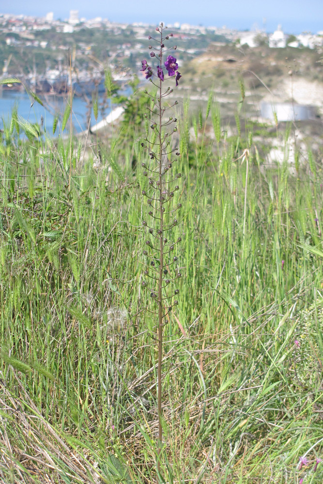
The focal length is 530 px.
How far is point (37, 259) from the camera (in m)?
0.949
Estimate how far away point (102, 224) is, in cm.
104.8
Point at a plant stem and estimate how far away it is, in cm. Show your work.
Pixel: (160, 254)
Opposite edges: (157, 464), (160, 34)
Apparent size = √((160 - 157)² + (464 - 34)²) = 430 px
True size ≈ 63.6 cm
Depth = focal length · true size / apparent size = 530 · 63.6 / 430 = 78.4 cm
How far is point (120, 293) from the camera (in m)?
0.972
